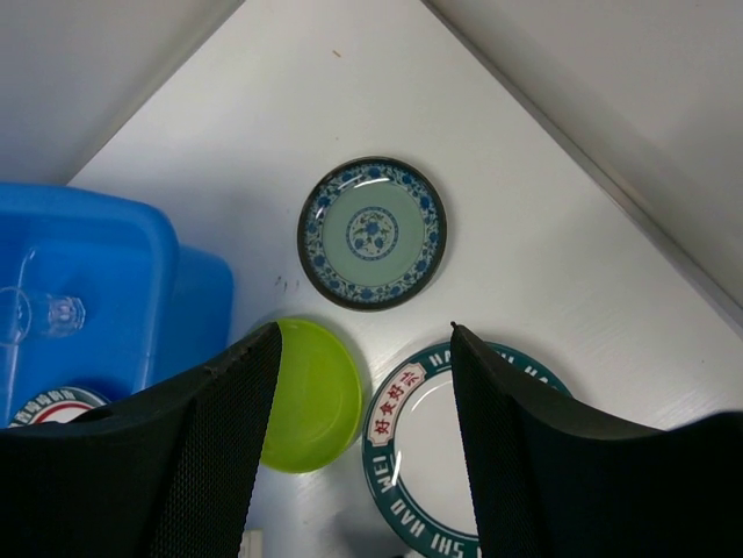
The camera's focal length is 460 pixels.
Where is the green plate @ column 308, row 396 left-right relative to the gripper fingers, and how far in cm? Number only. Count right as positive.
-6.9
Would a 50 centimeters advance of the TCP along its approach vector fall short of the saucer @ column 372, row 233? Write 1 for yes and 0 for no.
0
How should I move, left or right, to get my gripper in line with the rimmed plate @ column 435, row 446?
right
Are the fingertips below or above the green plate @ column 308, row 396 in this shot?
above
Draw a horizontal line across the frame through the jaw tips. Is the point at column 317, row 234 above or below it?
above
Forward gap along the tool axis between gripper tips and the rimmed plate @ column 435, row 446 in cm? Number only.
6.8
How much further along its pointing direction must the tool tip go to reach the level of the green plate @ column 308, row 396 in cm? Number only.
11.9
